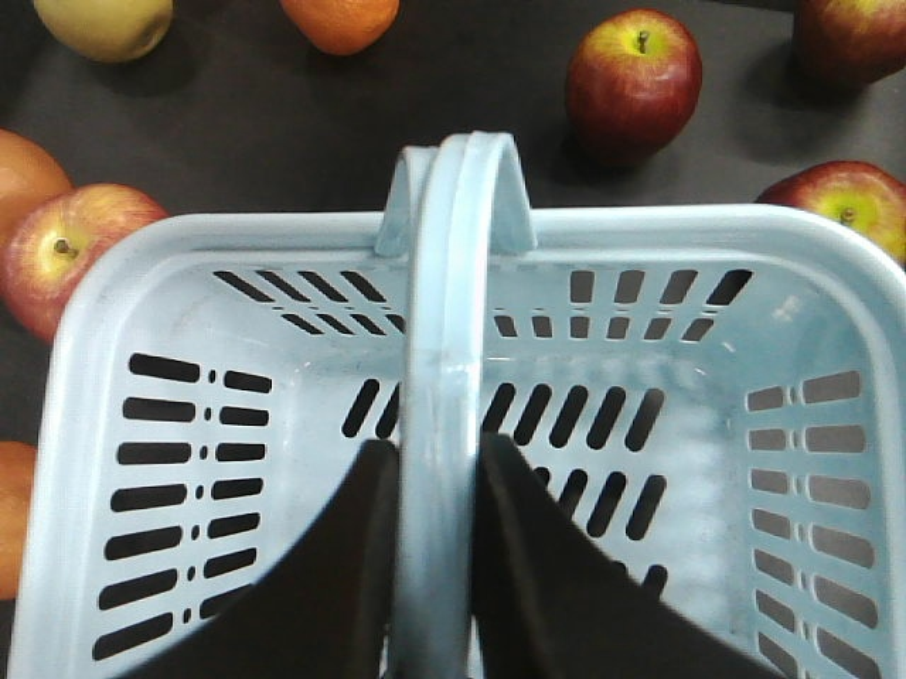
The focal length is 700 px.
1. Suppose the bright pink-red apple at column 851, row 191 was the goal and the gripper had been traveling to the right as the camera sees it. Has it overshot or stopped short?
stopped short
2. Is the x-value of the bright pink-red apple at column 851, row 191 larger than that of the orange at column 341, row 27 in the image?
yes
3. Turn the image a quarter turn anticlockwise: which of the orange at column 341, row 27 or the bright pink-red apple at column 851, row 191 is then nearer the right-hand edge?
the bright pink-red apple
4. If this photo were flipped upside down, would the bright pink-red apple at column 851, row 191 appear below the orange at column 341, row 27?
no
